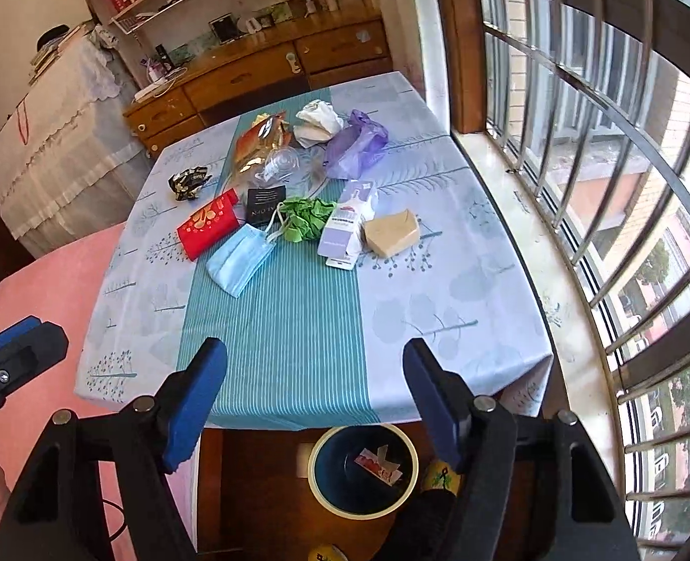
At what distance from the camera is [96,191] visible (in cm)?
120.8

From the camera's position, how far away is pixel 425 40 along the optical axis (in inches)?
24.80

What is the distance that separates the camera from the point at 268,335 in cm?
33.7

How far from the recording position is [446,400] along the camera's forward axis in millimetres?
80

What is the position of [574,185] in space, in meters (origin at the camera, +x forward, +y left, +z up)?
(0.546, -0.541, 0.204)

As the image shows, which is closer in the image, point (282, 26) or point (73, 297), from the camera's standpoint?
point (73, 297)

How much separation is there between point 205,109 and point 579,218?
1.418 metres

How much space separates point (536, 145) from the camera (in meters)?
0.721

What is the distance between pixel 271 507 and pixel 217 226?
0.888 m

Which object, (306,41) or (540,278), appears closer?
(540,278)

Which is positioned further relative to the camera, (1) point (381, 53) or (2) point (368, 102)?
(1) point (381, 53)

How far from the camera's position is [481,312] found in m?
0.297

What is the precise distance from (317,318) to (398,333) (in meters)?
0.090

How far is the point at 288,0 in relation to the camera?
3.426ft

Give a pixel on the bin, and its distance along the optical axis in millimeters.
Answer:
(319, 486), 603 millimeters

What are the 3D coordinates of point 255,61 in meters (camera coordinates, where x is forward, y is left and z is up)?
(0.930, 0.328, 0.837)

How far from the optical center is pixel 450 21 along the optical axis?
62.7 cm

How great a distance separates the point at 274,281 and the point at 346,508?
573mm
